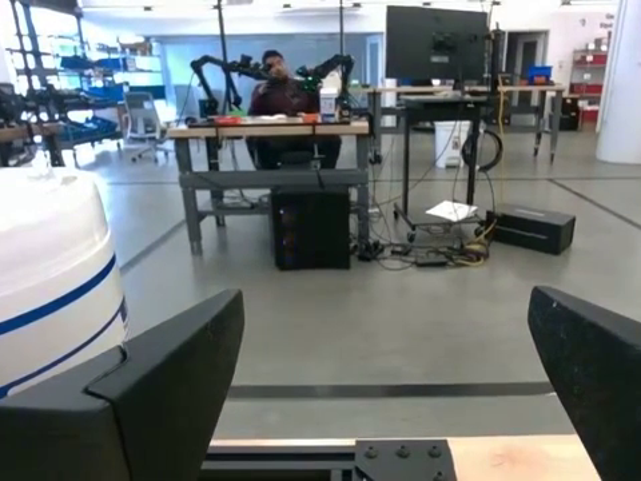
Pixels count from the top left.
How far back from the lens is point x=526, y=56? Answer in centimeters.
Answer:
523.5
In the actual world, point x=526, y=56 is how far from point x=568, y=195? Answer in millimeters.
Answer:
2471
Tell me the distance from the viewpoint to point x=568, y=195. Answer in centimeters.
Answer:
371.4
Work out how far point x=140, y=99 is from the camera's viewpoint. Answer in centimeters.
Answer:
553.3
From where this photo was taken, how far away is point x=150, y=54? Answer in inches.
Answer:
206.9
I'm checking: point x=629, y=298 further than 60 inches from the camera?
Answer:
yes
